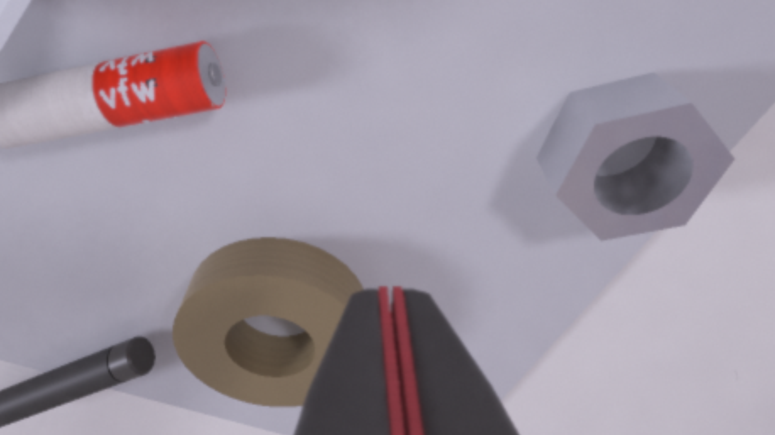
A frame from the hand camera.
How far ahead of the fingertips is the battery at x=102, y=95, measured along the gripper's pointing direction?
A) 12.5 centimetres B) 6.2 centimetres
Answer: B)
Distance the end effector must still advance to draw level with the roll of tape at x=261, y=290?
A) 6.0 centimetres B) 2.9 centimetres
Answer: A)
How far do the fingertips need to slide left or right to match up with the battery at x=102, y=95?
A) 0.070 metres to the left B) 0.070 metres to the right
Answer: A)
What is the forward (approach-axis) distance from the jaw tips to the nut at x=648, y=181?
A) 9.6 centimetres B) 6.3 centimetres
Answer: B)
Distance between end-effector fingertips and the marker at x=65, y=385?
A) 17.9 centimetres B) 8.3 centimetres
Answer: A)
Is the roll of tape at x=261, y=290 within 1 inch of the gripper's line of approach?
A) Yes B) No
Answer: B)
